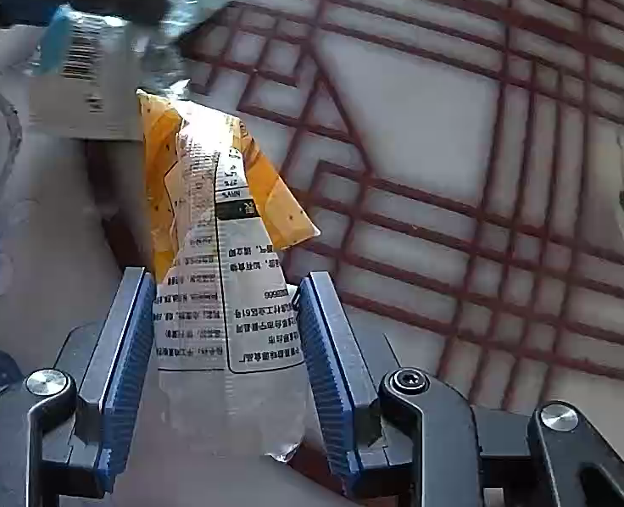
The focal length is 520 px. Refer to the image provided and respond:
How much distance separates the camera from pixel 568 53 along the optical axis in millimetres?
216

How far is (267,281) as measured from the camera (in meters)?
0.112

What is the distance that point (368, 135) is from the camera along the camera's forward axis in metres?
0.203

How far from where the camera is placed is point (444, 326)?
185mm

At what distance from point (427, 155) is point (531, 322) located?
0.255 feet

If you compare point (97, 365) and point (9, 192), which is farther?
point (9, 192)

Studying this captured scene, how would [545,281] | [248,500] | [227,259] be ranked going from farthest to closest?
[545,281], [248,500], [227,259]

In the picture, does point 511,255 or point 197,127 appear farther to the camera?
point 511,255

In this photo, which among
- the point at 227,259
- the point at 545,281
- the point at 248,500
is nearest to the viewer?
the point at 227,259

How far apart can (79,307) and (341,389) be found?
0.441ft

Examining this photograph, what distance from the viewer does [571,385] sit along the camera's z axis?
18.1 centimetres

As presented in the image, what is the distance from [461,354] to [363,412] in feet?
0.373

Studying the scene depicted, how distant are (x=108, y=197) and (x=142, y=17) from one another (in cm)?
7.2

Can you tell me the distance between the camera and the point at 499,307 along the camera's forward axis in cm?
18.8

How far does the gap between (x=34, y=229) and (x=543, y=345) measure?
205 mm

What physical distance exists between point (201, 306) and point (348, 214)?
0.096m

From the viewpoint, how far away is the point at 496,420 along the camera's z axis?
0.269ft

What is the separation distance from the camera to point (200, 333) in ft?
0.360

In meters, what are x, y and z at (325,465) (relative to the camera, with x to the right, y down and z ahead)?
(0.007, 0.075, 0.173)

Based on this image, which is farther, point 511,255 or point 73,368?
point 511,255

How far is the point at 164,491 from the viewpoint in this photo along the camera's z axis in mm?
168

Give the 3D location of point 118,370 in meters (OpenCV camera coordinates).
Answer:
(-0.032, 0.021, 0.084)

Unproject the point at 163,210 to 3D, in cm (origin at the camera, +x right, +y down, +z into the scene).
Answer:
(-3.5, -1.0, 12.0)
